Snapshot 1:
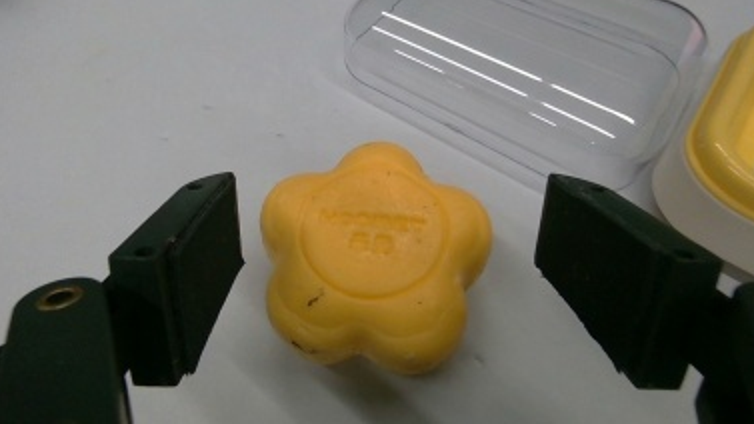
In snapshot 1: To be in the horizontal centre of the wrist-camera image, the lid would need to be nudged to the left.
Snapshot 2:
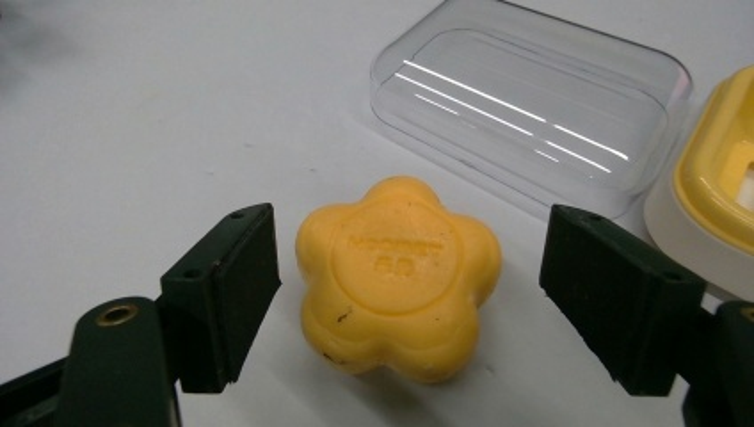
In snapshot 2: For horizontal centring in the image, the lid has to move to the left.
